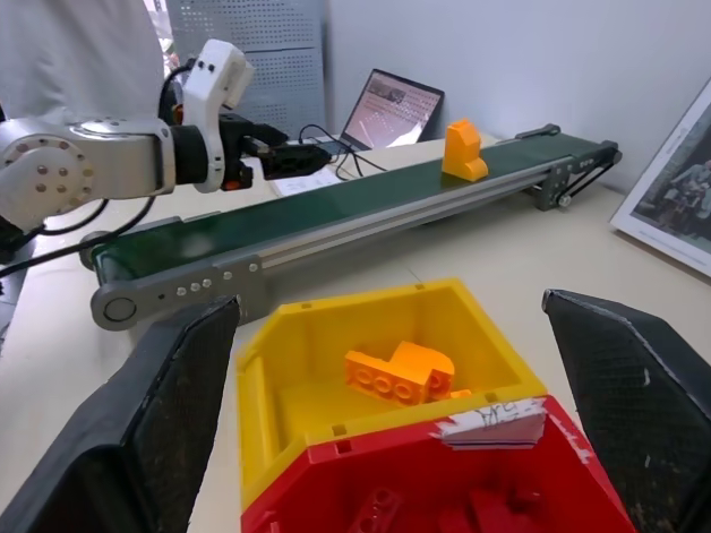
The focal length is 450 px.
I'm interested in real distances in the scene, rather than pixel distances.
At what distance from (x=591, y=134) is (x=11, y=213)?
2.574ft

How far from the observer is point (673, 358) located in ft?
0.22

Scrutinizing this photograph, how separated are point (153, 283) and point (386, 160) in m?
0.57

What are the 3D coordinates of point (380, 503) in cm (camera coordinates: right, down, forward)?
(1.2, 11.0, 20.5)

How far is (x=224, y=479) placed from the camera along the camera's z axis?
285 mm

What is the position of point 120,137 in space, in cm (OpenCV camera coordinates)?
(-16.6, -9.1, 30.9)

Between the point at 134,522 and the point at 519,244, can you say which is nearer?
the point at 134,522

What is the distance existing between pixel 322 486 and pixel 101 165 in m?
0.26

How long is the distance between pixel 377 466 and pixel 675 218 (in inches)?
20.29

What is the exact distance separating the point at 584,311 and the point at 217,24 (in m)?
1.68

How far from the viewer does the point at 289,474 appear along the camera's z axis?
8.25 inches

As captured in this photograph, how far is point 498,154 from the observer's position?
24.28 inches

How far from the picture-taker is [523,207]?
25.33 inches

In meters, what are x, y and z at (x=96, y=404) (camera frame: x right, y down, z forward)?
(-0.036, 0.019, 0.062)

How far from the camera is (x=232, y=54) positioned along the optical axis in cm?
33.5

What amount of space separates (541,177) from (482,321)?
370mm

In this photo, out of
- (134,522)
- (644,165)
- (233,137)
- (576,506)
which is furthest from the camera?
(644,165)

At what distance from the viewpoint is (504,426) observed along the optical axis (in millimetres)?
224

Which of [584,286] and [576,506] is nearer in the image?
[576,506]

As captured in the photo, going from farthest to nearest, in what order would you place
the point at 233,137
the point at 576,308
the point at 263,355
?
1. the point at 233,137
2. the point at 263,355
3. the point at 576,308

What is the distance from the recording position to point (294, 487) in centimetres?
20.6

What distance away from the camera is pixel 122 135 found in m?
0.31

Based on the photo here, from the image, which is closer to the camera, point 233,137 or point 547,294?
point 547,294
